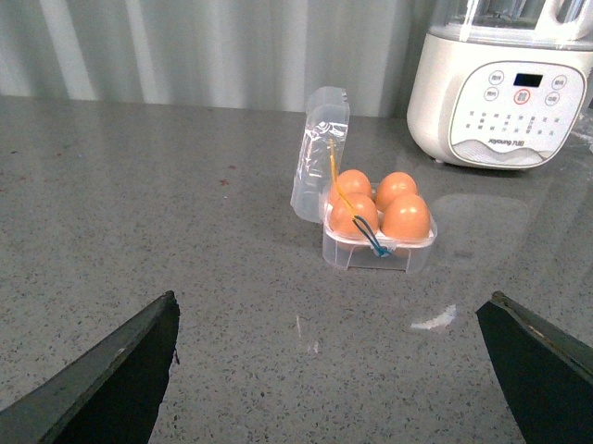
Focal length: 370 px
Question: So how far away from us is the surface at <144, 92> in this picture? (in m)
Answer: Depth: 0.753 metres.

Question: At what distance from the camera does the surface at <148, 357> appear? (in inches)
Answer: About 3.2 inches.

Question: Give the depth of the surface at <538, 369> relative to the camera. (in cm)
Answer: It's about 8.0 centimetres away.

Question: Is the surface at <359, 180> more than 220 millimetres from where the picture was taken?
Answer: Yes

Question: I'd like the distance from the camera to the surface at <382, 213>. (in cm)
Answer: It's 35.0 centimetres away.

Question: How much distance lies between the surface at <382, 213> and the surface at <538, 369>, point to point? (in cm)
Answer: It's about 27.5 centimetres.

